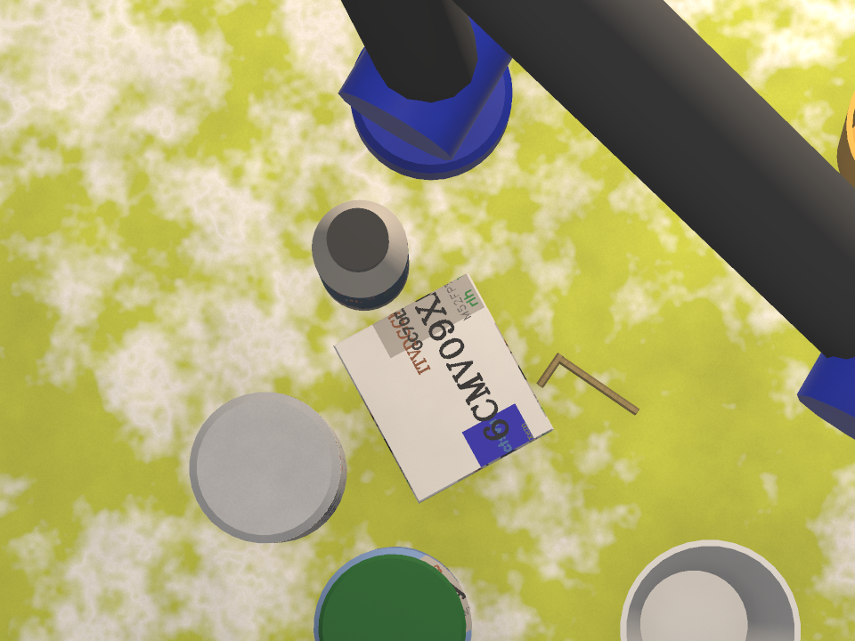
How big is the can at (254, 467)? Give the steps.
Real span ≈ 7.6 cm
Endpoints: (190, 467), (346, 467)
Span in the image = 346 - 190 = 156 px
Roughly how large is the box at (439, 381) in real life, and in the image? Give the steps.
Real span ≈ 9.3 cm
Endpoints: (400, 308), (486, 466)
Span in the image = √((486 - 400)² + (466 - 308)²) = 180 px
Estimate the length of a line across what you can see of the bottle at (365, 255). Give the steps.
Real span ≈ 4.7 cm
Endpoints: (313, 255), (408, 255)
Span in the image = 408 - 313 = 95 px
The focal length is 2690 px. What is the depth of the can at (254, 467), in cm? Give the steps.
Depth = focal length · real span / span in the image = 2690 · 7.6 / 156 = 131.1 cm
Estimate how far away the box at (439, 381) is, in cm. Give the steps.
Depth = focal length · real span / span in the image = 2690 · 9.3 / 180 = 139.0 cm
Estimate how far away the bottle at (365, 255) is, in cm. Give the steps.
Depth = focal length · real span / span in the image = 2690 · 4.7 / 95 = 133.1 cm
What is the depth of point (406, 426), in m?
1.39
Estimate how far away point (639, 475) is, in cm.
141.9
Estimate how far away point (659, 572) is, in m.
1.36
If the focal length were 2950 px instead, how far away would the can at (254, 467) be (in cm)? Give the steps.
Depth = focal length · real span / span in the image = 2950 · 7.6 / 156 = 143.7 cm
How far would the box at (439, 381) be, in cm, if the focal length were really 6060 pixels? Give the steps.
Depth = focal length · real span / span in the image = 6060 · 9.3 / 180 = 313.1 cm
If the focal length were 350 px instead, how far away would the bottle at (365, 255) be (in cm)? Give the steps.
Depth = focal length · real span / span in the image = 350 · 4.7 / 95 = 17.3 cm
